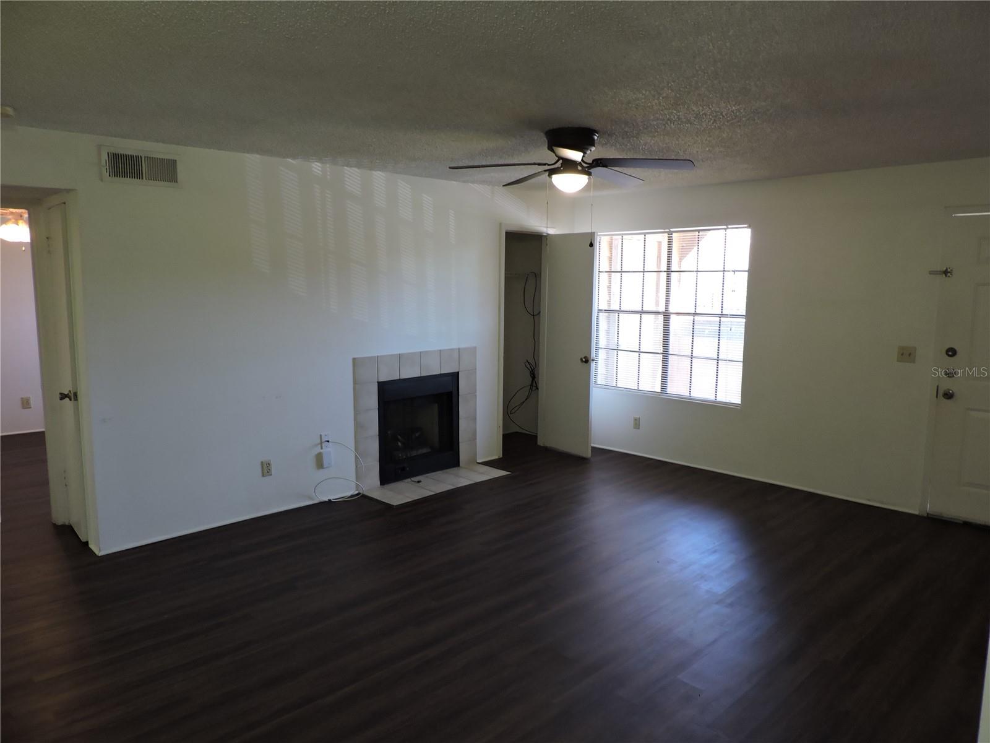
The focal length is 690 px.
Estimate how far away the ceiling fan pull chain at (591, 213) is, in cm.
375.6
